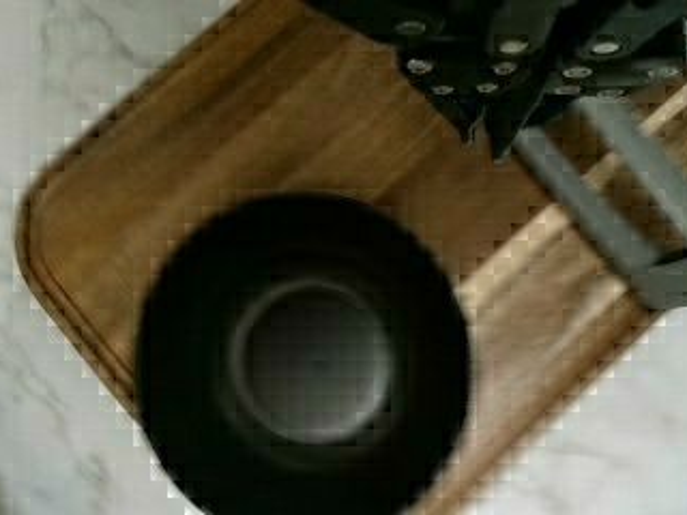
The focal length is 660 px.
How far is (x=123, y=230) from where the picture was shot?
0.408m

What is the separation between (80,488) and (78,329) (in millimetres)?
94

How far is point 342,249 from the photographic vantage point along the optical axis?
378mm

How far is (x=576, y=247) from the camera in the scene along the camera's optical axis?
38.9 cm

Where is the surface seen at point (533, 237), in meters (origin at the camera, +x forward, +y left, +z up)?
(0.393, -0.113, 0.012)

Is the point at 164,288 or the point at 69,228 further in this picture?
the point at 69,228

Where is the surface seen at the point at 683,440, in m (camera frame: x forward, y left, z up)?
(0.381, -0.197, -0.106)

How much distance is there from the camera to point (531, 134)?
1.256 feet

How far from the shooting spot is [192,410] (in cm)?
35.7

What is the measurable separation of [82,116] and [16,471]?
8.82 inches

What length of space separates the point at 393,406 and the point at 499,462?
0.068 metres

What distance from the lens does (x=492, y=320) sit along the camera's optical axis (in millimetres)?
387

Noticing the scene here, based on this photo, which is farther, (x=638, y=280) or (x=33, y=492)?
(x=33, y=492)

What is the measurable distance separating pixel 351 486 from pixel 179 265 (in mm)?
146

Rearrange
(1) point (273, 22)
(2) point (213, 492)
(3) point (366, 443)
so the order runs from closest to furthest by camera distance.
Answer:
(2) point (213, 492) < (3) point (366, 443) < (1) point (273, 22)

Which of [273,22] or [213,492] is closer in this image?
[213,492]

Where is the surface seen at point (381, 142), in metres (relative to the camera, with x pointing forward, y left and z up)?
(0.409, -0.023, 0.071)

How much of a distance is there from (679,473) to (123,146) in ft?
1.261

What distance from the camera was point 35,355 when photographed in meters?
0.414

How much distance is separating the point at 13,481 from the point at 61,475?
0.096ft

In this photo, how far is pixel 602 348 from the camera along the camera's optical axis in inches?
15.02

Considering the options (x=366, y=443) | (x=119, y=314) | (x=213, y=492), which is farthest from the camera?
(x=119, y=314)

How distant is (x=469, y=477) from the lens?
375 mm
